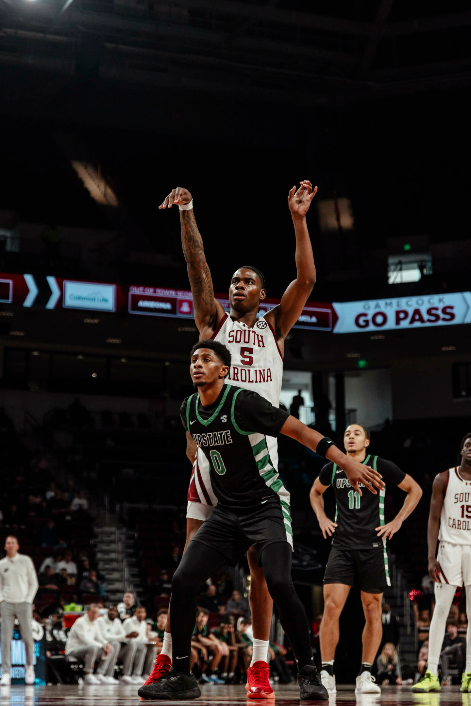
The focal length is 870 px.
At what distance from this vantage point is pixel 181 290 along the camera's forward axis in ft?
82.7

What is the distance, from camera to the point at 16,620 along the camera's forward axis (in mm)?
14344

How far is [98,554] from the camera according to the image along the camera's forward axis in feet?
71.7

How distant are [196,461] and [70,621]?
1209 centimetres

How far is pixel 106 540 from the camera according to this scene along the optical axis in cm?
2258

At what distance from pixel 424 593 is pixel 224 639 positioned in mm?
3665

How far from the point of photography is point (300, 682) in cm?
498

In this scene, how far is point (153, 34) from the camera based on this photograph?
2466cm

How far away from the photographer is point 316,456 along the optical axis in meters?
27.7

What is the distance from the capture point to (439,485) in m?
8.76

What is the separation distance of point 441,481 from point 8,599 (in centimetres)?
698

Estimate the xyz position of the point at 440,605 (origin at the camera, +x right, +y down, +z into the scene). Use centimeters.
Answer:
(198, 244, 838)

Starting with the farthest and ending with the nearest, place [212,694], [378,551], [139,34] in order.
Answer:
[139,34] → [378,551] → [212,694]

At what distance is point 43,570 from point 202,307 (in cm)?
1402

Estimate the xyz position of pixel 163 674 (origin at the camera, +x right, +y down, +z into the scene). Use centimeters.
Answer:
(-43, 193, 520)

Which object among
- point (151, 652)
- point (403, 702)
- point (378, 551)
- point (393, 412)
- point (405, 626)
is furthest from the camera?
point (393, 412)

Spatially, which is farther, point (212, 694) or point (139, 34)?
point (139, 34)

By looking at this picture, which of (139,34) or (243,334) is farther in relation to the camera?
(139,34)

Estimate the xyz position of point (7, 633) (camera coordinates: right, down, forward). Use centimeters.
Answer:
(-332, 409, 1261)

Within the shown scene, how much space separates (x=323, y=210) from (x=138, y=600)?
1554 cm

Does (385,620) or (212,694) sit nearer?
(212,694)

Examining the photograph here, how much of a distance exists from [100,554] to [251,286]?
56.7 ft

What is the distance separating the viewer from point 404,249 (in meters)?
29.4
